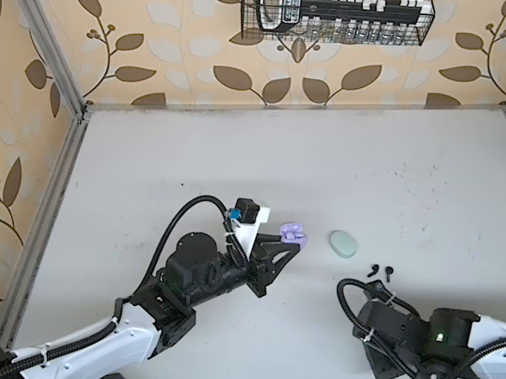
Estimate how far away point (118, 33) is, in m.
1.095
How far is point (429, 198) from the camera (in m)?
1.056
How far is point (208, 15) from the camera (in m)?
1.034
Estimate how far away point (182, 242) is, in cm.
63.2
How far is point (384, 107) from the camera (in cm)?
123.5
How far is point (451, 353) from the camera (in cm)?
56.5
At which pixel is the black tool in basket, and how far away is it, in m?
(282, 2), 0.848 m
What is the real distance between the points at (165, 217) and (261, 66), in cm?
54.8
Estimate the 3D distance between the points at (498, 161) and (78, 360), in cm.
100.8
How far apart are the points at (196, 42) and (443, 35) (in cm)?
58.9
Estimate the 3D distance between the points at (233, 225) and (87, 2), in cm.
66.1
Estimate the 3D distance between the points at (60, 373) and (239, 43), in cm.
81.6
